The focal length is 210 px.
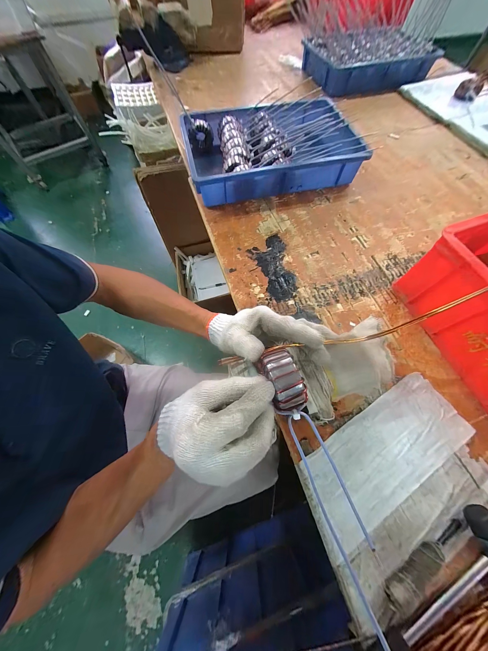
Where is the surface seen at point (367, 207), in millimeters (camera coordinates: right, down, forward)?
(326, -312, 558)

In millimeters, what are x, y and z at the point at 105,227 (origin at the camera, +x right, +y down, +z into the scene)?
(-1021, -723, 1559)

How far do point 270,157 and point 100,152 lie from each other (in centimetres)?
198.9

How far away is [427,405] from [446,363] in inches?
3.84

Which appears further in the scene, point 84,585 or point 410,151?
point 84,585

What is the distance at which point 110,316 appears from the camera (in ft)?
4.219

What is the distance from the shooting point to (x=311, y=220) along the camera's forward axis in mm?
526

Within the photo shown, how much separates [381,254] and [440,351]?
0.777 feet

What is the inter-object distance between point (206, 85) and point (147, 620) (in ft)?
6.769

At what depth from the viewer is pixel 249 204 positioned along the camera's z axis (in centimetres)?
54.0

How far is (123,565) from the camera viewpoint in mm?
880

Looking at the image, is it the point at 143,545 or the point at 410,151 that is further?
the point at 410,151

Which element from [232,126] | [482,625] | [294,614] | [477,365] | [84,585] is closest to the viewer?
[482,625]

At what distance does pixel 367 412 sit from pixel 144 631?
4.112 ft

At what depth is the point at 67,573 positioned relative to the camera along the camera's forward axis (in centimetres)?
24.1

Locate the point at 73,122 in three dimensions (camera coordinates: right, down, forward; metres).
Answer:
(-1.324, -1.577, 1.644)

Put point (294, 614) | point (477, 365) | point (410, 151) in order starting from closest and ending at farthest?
1. point (477, 365)
2. point (294, 614)
3. point (410, 151)

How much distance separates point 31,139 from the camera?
1740 millimetres

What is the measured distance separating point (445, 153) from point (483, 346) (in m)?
0.721

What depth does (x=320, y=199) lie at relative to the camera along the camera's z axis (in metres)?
0.564

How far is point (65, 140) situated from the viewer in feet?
5.679

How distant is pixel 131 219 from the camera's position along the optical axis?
1.620m

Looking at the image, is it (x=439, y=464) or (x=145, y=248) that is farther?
(x=145, y=248)
